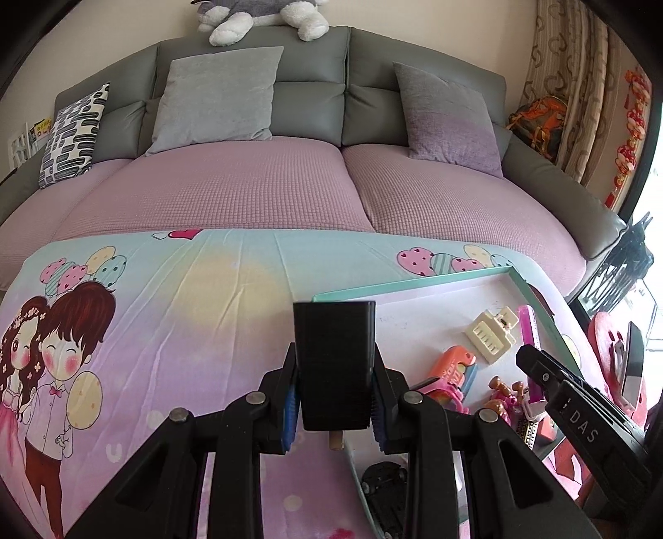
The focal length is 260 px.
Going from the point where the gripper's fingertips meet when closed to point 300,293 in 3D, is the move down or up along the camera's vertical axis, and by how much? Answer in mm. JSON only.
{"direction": "up", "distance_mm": 26}

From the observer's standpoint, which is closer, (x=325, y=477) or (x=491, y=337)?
(x=325, y=477)

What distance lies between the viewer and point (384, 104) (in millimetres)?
701

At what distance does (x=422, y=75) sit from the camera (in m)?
0.601

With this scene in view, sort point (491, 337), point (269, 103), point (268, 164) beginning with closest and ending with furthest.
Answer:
1. point (491, 337)
2. point (268, 164)
3. point (269, 103)

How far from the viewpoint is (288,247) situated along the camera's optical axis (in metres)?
0.320

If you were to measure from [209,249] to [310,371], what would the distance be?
0.267 meters

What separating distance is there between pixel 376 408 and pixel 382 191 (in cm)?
49.7

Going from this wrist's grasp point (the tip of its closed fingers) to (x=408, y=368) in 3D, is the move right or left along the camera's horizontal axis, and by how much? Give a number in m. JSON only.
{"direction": "right", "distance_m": 0.072}

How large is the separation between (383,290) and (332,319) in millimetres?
171

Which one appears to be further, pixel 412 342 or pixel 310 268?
pixel 310 268

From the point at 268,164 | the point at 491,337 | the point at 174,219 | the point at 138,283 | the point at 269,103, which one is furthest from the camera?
the point at 269,103

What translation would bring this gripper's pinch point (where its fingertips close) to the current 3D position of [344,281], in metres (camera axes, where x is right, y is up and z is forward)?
(0.016, 0.039, 0.157)

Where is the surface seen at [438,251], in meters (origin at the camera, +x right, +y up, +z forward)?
(0.158, 0.050, 0.348)

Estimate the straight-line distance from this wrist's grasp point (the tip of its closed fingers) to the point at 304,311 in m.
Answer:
0.047

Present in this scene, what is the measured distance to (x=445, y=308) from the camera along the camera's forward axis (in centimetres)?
27.1

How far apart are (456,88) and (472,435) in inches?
40.30

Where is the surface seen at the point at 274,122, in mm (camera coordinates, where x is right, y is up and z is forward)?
(-179, 517, 676)

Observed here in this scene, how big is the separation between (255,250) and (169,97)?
70.8 centimetres

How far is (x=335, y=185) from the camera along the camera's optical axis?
1.591 feet

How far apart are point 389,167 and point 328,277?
446 mm

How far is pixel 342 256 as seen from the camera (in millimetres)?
317

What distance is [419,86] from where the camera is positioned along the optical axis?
607 millimetres

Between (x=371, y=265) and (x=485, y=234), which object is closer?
(x=371, y=265)

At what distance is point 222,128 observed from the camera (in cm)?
57.9

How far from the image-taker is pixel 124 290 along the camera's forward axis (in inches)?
9.31

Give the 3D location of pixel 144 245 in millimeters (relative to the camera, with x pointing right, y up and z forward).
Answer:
(-268, 58, 294)
